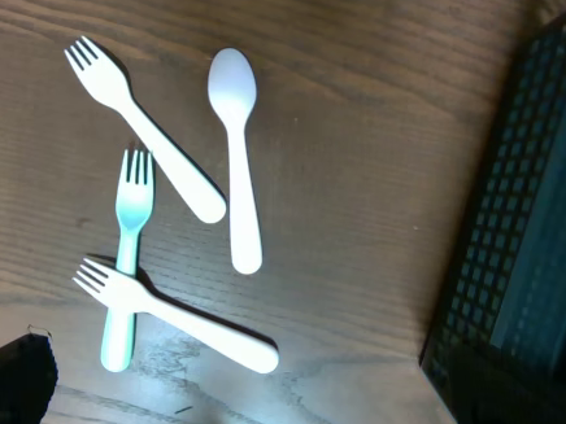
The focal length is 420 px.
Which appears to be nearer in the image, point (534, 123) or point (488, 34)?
point (534, 123)

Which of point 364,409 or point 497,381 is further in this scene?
point 364,409

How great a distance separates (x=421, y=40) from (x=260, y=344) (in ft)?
0.826

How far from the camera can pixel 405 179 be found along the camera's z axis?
1.053 ft

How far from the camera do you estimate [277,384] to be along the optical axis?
1.047ft

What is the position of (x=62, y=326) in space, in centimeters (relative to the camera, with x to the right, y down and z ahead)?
(-16.2, 8.4, 29.5)

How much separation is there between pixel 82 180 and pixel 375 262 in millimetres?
223

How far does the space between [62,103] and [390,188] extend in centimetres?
24.4

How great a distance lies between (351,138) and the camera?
0.313m

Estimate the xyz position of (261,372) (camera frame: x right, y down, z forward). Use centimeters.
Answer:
(-1.7, 12.0, 31.4)

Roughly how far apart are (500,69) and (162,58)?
247 millimetres

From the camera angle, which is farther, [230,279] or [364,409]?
[364,409]

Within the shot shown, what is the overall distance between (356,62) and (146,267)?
21.3cm

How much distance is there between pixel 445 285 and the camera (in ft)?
1.070

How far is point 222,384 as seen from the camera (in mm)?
314

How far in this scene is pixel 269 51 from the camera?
30.1 centimetres

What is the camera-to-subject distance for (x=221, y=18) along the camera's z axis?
29.5 cm

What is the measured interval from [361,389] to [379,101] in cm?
21.7

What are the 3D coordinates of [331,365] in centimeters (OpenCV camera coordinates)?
(3.6, 11.6, 32.4)

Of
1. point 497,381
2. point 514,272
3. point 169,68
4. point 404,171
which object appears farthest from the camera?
point 404,171

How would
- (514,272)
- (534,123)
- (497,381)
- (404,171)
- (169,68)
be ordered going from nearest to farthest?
(497,381) → (514,272) → (534,123) → (169,68) → (404,171)

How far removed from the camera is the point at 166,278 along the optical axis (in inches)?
11.92

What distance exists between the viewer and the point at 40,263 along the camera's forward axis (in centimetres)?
29.0
